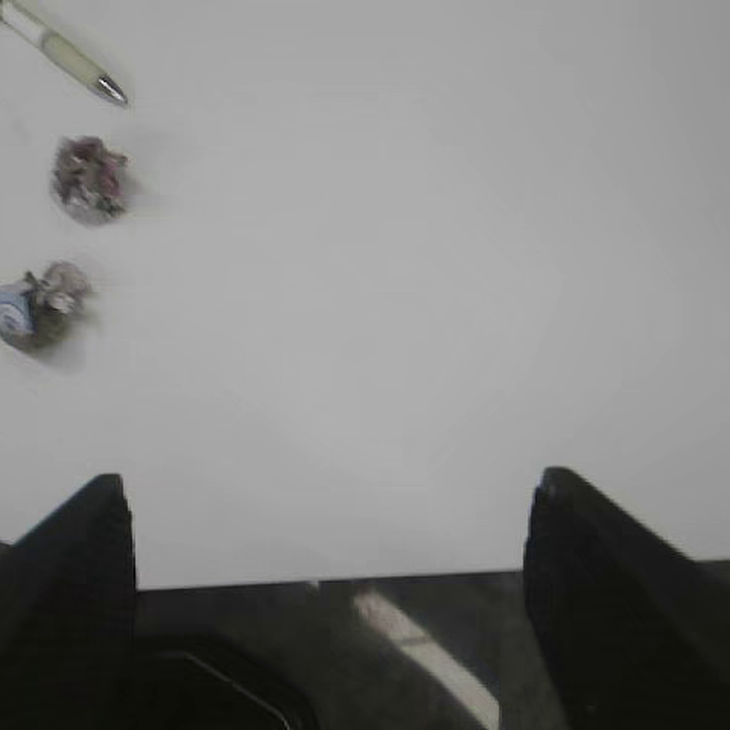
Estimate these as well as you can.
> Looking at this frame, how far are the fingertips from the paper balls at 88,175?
Roughly 24.2 cm
